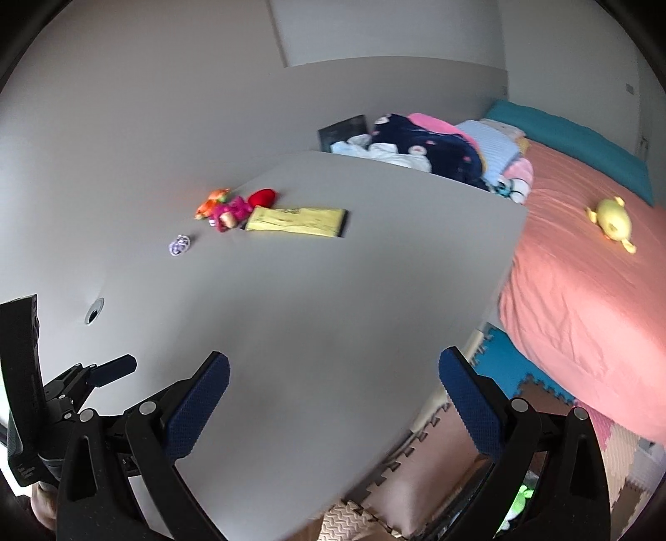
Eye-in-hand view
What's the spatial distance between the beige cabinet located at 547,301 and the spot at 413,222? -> no beige cabinet visible
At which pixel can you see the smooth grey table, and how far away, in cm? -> 333,312, 23.2 centimetres
